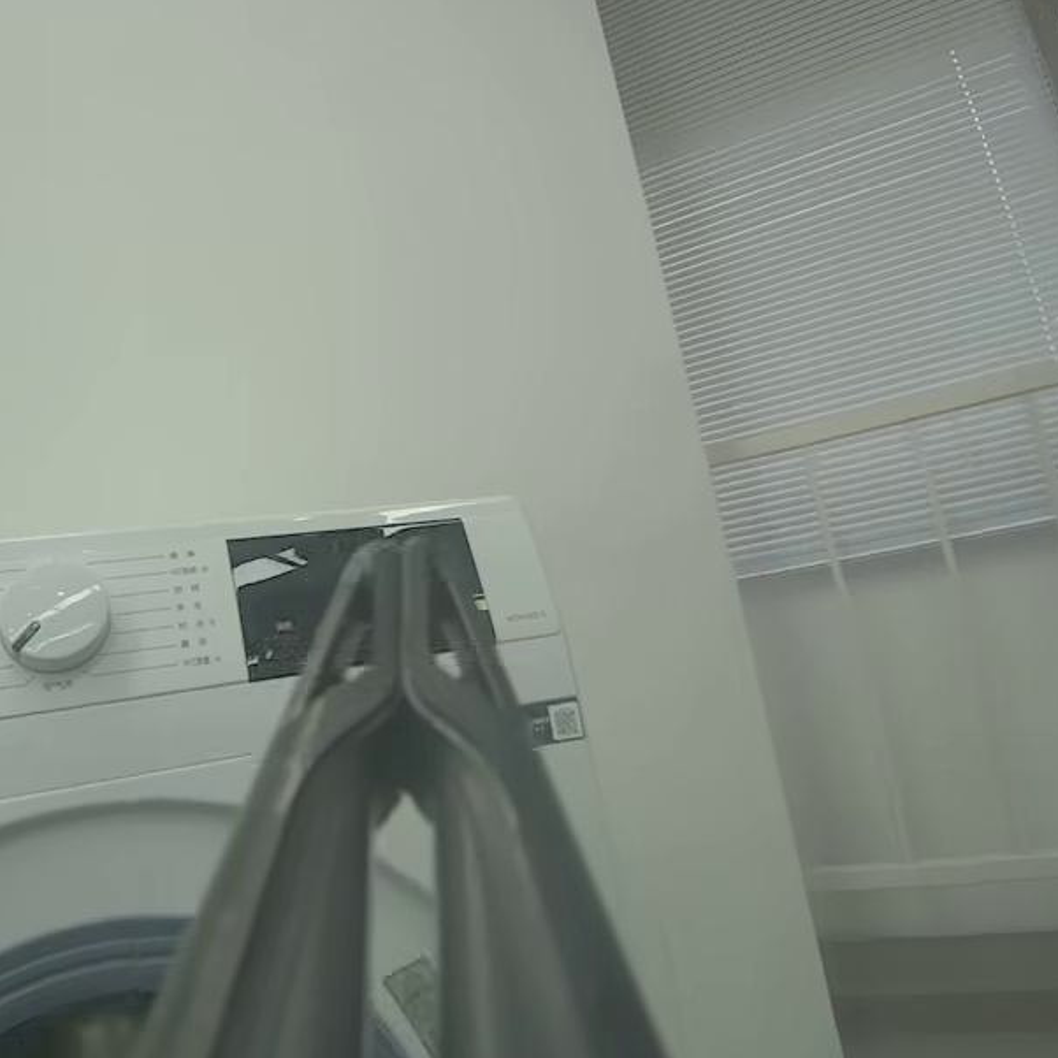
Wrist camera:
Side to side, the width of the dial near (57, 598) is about 6 centimetres.
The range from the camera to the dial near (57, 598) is 44 centimetres.
